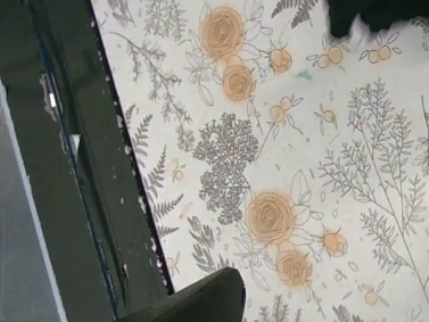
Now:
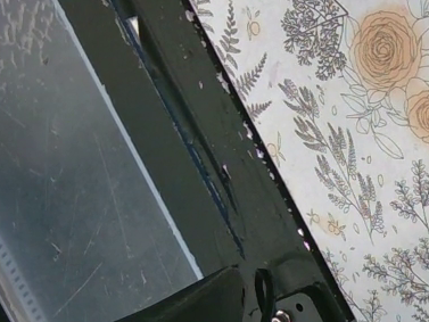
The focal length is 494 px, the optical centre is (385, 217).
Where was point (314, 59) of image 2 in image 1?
[219, 209]
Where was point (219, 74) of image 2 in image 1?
[140, 197]
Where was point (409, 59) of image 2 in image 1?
[285, 228]
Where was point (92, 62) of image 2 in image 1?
[24, 155]
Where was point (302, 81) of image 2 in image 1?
[206, 220]
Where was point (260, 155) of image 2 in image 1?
[158, 264]
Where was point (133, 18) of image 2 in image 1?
[76, 135]
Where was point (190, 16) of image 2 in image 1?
[128, 150]
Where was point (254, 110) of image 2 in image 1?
[162, 231]
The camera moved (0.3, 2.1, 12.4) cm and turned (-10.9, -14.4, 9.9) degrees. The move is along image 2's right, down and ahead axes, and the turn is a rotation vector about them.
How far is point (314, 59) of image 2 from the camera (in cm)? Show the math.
Same point in image 1: (219, 209)
Lens distortion: small
Corrected for the turn = (219, 209) rotated by (10.9, 14.4, -9.9) degrees = (340, 134)
Parallax in y = 134 − 59 = 75 px
Pixels from centre = 134 − 217 = -83 px
Depth = (focal length × move down − pixels from centre × move ahead) ÷ parallax = (494 × 2.1 − (-83) × 12.4) ÷ 75 = (1037.4 − (-1029.2)) ÷ 75 = 2066.6 ÷ 75 = 27.6 cm
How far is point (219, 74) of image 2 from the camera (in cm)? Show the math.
Same point in image 1: (140, 197)
Lens distortion: small
Corrected for the turn = (140, 197) rotated by (10.9, 14.4, -9.9) degrees = (269, 137)
Parallax in y = 137 − 74 = 63 px
Pixels from centre = 137 − 217 = -80 px
Depth = (focal length × move down − pixels from centre × move ahead) ÷ parallax = (494 × 2.1 − (-80) × 12.4) ÷ 63 = (1037.4 − (-992)) ÷ 63 = 2029.4 ÷ 63 = 32.2 cm
